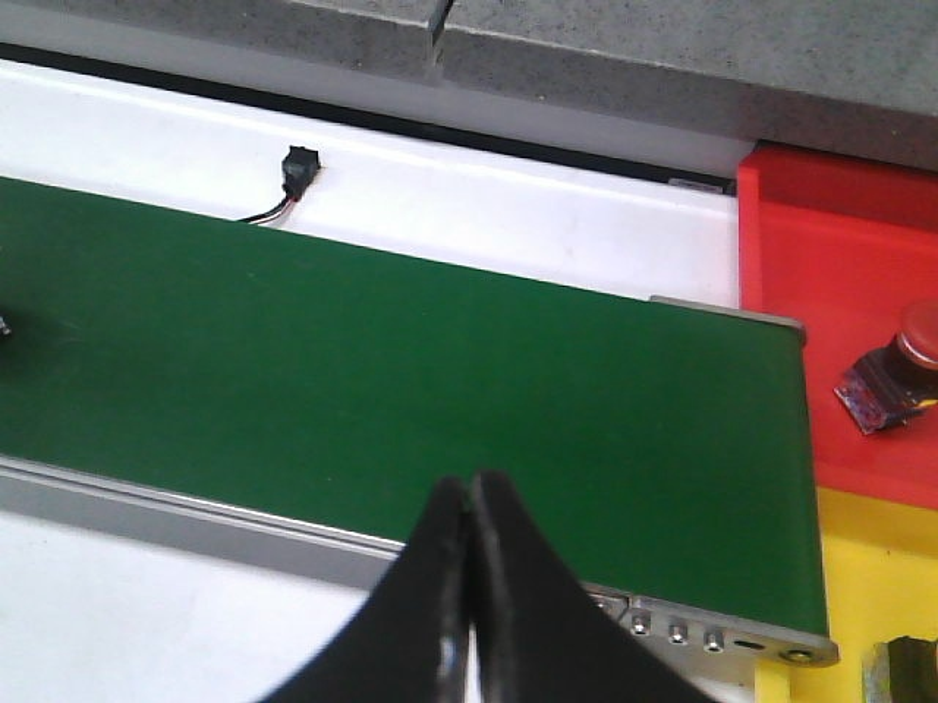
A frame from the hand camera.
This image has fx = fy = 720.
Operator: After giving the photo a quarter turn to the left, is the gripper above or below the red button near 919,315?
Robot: below
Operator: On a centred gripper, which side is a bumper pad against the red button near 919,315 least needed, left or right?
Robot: left
